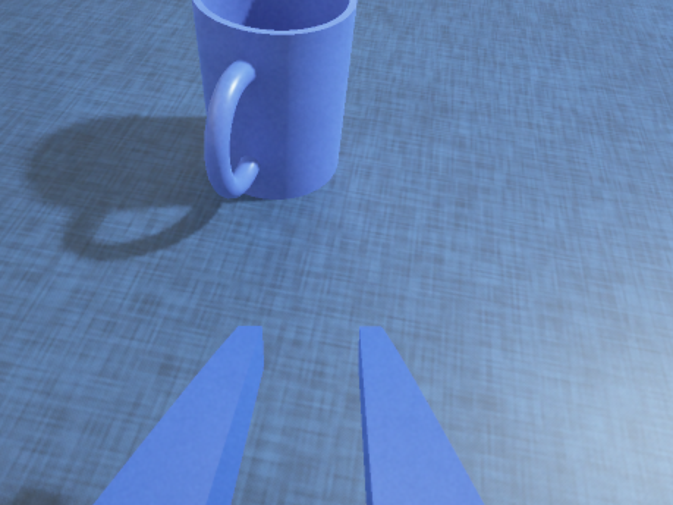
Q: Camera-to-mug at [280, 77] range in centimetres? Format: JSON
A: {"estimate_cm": 21.2}
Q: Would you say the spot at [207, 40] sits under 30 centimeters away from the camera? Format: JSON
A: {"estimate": true}
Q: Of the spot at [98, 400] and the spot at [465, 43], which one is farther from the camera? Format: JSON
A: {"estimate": "spot at [465, 43]"}
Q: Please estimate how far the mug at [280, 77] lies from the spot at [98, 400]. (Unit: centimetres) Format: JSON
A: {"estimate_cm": 14.5}
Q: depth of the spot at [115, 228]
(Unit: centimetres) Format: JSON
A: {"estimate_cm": 24.6}
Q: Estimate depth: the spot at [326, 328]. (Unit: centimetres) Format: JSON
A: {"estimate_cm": 22.2}
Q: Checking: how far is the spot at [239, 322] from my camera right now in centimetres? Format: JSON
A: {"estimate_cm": 22.0}
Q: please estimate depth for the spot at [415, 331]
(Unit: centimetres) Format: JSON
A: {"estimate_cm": 22.5}
